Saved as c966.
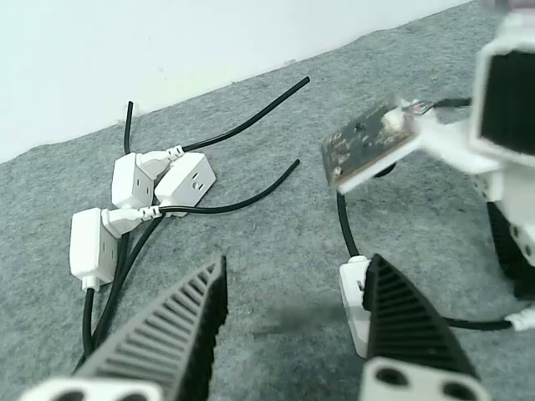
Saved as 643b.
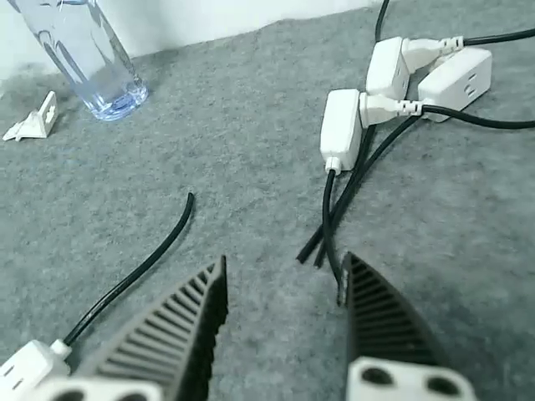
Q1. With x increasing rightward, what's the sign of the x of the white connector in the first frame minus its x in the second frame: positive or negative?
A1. negative

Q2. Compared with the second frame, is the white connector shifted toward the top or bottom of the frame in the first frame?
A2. bottom

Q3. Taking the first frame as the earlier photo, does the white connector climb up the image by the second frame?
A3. yes

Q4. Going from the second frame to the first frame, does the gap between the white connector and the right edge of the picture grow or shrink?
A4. grow

